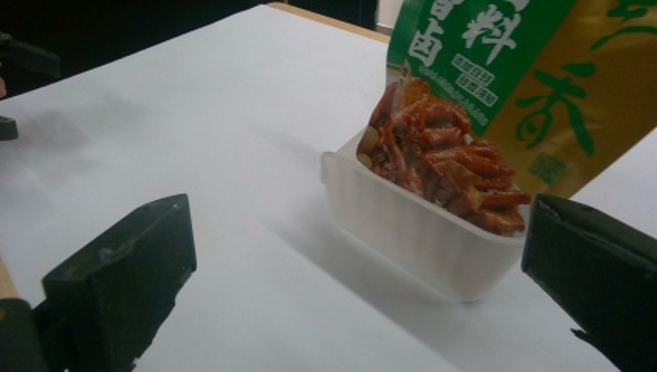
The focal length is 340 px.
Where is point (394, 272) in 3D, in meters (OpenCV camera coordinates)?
(0.049, 0.063, 0.246)

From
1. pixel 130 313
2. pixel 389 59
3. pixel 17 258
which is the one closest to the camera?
pixel 130 313

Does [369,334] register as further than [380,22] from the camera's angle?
No

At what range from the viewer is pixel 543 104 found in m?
0.160

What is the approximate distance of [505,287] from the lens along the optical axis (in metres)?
0.236

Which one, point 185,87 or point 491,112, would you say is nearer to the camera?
point 491,112

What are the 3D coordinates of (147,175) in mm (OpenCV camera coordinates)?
(-178, -10, 331)

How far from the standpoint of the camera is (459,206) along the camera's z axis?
21.6 centimetres

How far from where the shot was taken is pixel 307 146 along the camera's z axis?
0.350m

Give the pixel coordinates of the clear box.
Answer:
(419,225)

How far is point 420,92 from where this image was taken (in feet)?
0.738

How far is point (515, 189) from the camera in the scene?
18.4 centimetres

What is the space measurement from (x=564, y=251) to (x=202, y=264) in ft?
0.804

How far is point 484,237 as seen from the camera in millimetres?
170

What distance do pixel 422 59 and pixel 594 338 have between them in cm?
18.5

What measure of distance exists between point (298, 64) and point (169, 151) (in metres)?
0.215

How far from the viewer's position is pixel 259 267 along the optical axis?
0.256m

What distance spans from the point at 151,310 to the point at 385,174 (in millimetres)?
240
